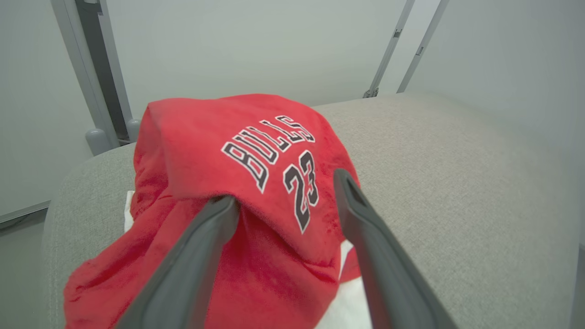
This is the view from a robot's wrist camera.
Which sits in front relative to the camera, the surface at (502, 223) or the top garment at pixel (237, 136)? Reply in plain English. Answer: The nearer one is the top garment at pixel (237, 136).
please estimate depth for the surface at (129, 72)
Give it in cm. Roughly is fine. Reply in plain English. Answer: Depth: 47 cm.
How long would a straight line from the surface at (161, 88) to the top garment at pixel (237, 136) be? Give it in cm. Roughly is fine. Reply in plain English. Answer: Around 54 cm, point to point.
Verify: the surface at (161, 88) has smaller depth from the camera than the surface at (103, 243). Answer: No.
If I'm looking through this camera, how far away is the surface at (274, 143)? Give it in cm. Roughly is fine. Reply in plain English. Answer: Maybe 11 cm.
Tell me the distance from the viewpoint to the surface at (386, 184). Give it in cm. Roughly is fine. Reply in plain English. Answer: Its depth is about 31 cm.
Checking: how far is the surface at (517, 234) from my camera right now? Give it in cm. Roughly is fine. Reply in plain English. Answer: 29 cm.
